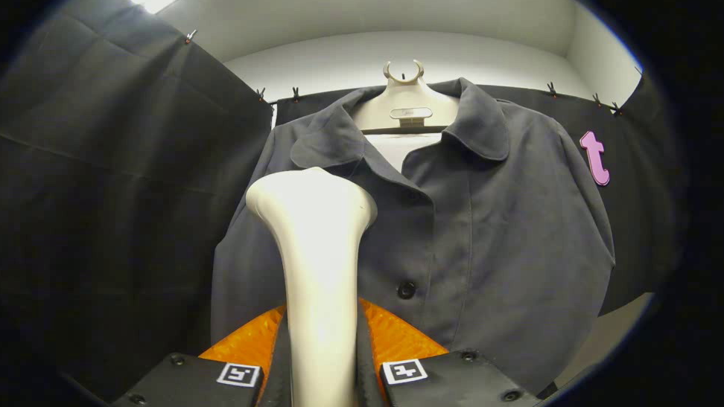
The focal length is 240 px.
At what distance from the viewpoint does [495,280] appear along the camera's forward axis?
0.188m

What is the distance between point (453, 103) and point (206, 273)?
2.914 feet

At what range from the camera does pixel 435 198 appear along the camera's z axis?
224 mm

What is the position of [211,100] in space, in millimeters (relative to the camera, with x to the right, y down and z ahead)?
(-579, -478, 756)

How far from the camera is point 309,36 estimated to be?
2137 millimetres

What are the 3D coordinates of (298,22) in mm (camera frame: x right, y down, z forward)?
(-574, -2257, 1865)

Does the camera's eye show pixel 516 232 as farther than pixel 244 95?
No

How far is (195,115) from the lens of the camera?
673 millimetres

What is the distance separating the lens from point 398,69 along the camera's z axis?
193.7 centimetres

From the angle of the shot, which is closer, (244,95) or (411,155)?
(411,155)

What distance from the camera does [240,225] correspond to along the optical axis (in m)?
0.248

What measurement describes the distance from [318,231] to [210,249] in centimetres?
79.6

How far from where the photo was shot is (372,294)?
0.209m

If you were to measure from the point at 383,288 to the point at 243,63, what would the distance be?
343.8 cm

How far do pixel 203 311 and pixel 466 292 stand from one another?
845 millimetres

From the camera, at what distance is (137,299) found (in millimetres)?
402

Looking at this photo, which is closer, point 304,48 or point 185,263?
point 185,263

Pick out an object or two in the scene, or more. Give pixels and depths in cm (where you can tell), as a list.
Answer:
- dark grey button-up shirt (497, 238): 19.9 cm
- white wall (325, 62): 210.5 cm
- small square black-and-white marker (404, 371): 6.3 cm
- pale hanger (405, 111)
